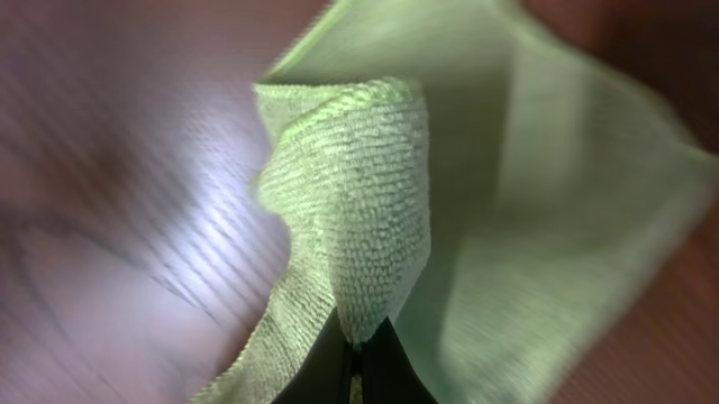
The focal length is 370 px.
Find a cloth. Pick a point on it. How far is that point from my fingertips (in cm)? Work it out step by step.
Where the fingertips would meet: pixel (355, 334), depth: about 9.5 cm
Cloth: pixel (573, 175), depth: about 15.7 cm
Forward = object depth - fingertip depth = 15.7 - 9.5 = 6.2 cm
Right of the fingertips: about 9.5 cm
Down from the fingertips: about -4.6 cm
Straight-line distance = sqrt(forward^2 + right^2 + down^2) = sqrt(6.2^2 + 9.5^2 + (-4.6)^2) = 12.2 cm
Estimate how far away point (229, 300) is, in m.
0.180
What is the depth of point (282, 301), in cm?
17.2
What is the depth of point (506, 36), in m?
0.147
